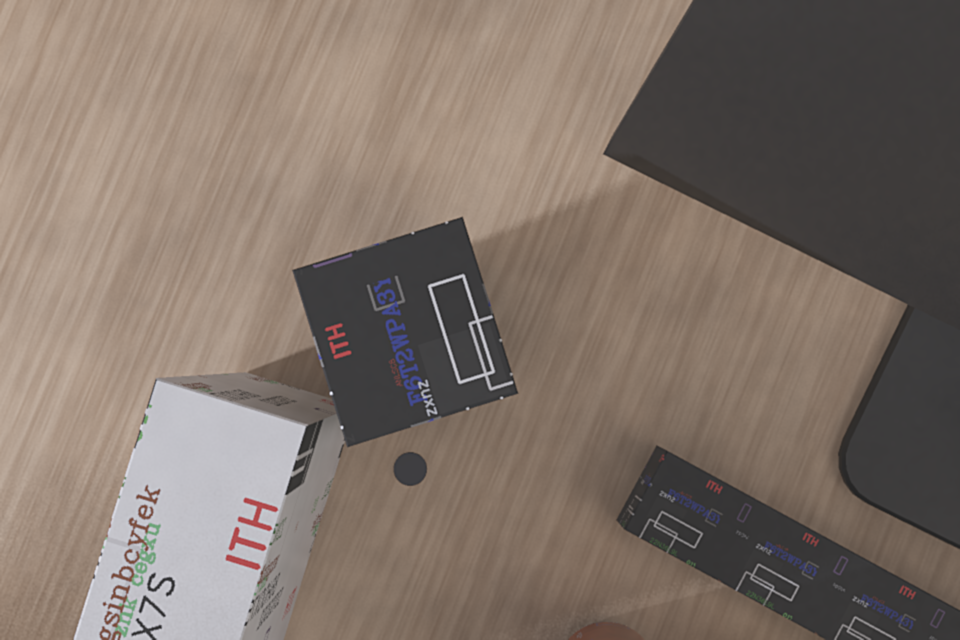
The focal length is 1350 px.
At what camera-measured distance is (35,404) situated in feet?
2.361

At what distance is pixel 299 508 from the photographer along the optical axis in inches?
23.03

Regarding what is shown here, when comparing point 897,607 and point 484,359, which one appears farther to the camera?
point 897,607

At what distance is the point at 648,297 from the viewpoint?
2.366 feet

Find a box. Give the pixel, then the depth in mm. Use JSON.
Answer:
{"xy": [405, 331], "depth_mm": 521}

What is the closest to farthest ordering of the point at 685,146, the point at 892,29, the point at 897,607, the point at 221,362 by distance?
the point at 892,29 → the point at 685,146 → the point at 897,607 → the point at 221,362

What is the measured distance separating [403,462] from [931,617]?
0.280 meters

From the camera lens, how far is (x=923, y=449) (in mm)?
709

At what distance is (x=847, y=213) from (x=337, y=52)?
0.343 m

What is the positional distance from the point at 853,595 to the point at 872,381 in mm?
114

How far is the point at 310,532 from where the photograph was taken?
67.8 cm

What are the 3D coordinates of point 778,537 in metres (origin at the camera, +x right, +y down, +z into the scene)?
(0.150, 0.109, 0.677)

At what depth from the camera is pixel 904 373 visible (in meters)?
0.710

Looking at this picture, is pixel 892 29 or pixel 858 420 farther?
pixel 858 420

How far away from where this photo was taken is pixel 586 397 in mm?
720

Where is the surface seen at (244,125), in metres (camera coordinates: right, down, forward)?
(-0.127, -0.105, 0.724)

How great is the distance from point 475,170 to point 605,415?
0.149m

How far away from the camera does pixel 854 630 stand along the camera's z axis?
67.6 centimetres
